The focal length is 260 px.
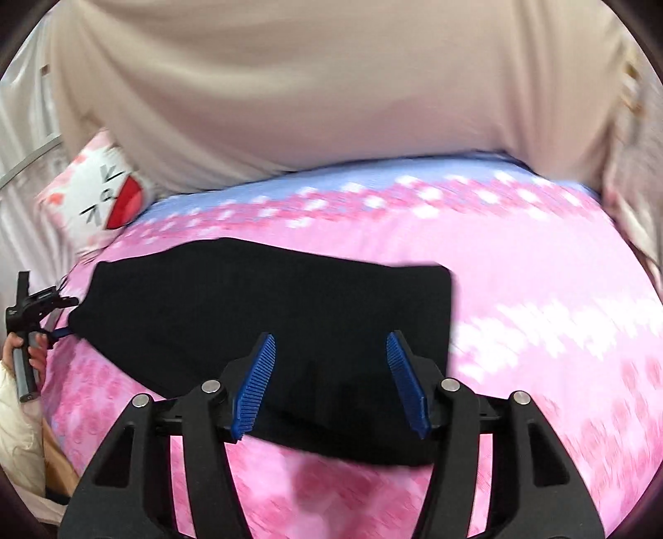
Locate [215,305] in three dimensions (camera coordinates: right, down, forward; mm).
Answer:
(-136, 40, 289)

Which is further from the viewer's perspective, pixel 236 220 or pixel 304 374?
pixel 236 220

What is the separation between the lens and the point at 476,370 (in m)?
0.17

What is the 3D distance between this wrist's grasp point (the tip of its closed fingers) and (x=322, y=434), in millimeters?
87

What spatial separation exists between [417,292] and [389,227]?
127 millimetres

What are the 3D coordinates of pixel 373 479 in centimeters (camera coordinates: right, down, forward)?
(3.0, 13.9, 13.1)

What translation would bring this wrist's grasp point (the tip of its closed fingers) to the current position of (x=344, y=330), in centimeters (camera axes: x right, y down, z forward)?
(1.3, 1.5, 9.6)

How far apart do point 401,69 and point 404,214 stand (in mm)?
229

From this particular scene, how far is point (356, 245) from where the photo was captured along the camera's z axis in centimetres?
32.2

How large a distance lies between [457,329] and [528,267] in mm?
134

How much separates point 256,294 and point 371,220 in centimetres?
18.9

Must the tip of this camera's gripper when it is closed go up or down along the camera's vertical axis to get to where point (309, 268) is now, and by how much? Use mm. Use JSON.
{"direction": "up", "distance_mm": 41}

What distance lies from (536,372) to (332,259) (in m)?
0.24

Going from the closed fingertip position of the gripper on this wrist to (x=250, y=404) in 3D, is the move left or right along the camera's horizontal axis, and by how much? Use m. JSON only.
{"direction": "left", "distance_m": 0.028}

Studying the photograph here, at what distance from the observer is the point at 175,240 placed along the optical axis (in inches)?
18.17

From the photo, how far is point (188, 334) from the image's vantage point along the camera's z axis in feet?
0.86

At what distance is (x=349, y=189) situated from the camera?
44.7 centimetres

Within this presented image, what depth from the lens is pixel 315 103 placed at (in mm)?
355

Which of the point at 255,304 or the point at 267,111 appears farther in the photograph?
the point at 267,111

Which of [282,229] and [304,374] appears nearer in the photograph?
[304,374]

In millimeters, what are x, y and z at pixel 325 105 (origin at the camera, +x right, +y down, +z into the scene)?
(-6, -269, 358)

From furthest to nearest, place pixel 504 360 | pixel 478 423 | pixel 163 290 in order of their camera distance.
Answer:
pixel 163 290, pixel 504 360, pixel 478 423

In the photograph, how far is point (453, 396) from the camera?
6.7 cm

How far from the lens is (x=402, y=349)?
0.329ft

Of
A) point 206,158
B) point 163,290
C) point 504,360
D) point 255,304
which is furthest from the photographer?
point 206,158

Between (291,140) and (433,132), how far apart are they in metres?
0.26

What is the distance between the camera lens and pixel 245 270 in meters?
0.32
